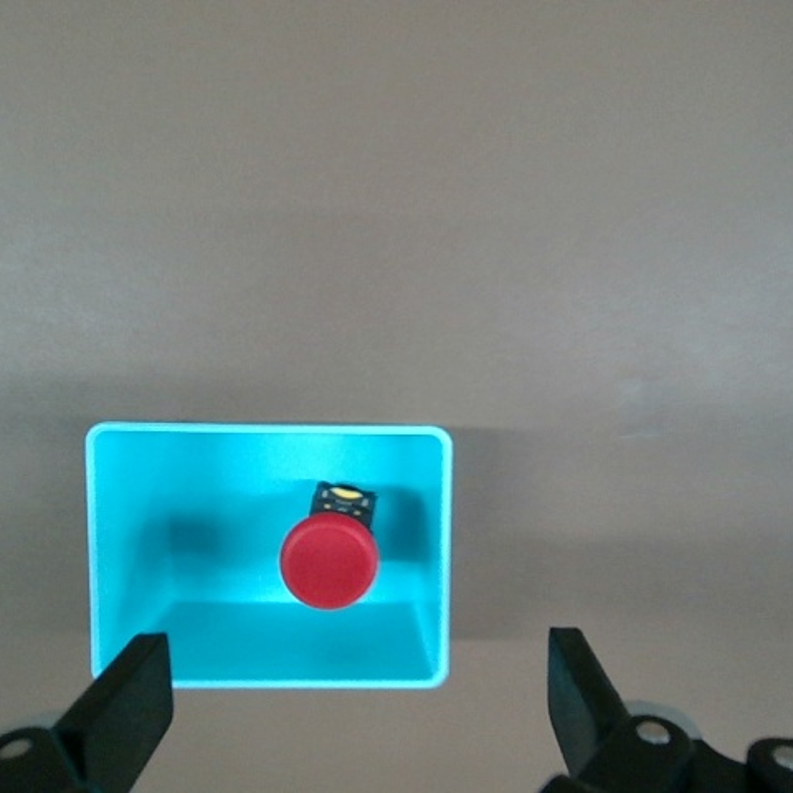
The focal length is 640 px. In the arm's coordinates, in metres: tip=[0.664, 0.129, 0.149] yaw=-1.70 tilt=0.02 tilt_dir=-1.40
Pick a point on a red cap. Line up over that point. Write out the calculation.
Red cap: pixel (327, 559)
Where the gripper would land: (373, 549)
Gap right in the picture ≈ -0.018 m
Gap up in the picture ≈ -0.002 m
Picture right, in the arm's axes = (cos(yaw), sin(yaw)) = (cos(-1.70), sin(-1.70)) = (-0.129, -0.992)
Picture up, in the arm's axes = (-sin(yaw), cos(yaw)) = (0.992, -0.129)
Move = gap right × picture right + gap up × picture up = -0.018 × (-0.129, -0.992) + (-0.002) × (0.992, -0.129) = (0.000, 0.018) m
Goal = tip + move = (0.664, 0.129) + (0.000, 0.018) = (0.664, 0.147) m
Length of the move = √(0.000² + 0.018²) = 0.018 m
Already lined up (within 0.02 m)? 0.018 < 0.02, so yes
